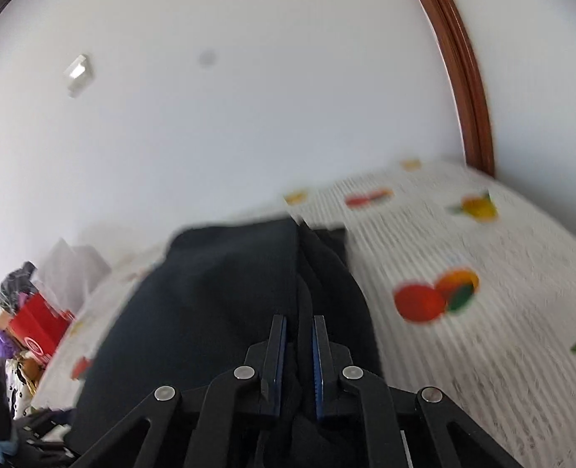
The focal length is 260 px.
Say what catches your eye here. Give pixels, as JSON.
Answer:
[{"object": "garment", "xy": [218, 290]}]

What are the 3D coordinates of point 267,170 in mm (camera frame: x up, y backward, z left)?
(128, -509, 41)

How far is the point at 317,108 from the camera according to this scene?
0.457 m

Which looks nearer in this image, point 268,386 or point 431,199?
point 268,386

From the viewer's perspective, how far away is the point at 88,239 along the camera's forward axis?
551 mm

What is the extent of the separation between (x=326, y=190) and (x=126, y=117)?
0.452m

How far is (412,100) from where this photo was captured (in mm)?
444

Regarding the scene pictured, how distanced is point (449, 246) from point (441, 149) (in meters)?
0.358

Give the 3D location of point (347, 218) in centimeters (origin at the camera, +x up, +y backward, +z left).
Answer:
(2.4, -38.4, -8.9)

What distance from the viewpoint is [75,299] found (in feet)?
1.753

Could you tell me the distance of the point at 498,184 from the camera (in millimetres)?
307

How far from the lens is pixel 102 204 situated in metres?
0.515

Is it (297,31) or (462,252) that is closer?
(462,252)

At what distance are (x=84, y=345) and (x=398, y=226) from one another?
58.8 centimetres

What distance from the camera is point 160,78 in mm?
407

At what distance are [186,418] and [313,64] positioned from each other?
0.523 m

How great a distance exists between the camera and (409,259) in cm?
26.0

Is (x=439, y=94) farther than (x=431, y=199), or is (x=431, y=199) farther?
(x=439, y=94)
